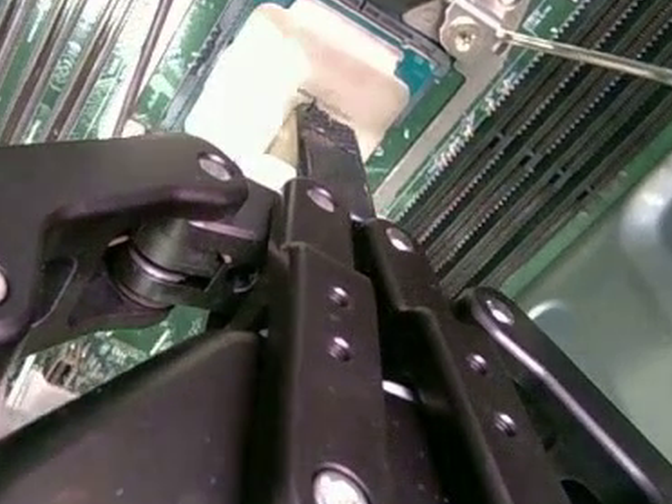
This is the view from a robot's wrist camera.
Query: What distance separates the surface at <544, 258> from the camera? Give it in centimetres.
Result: ~21.2 cm
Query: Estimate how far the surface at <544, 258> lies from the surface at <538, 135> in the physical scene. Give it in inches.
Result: ~1.7 in
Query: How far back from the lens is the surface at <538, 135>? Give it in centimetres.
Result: ~18.3 cm
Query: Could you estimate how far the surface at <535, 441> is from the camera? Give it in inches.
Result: ~3.6 in
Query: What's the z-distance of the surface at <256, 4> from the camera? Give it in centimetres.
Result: ~15.5 cm
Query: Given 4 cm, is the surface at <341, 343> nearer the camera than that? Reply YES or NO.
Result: NO
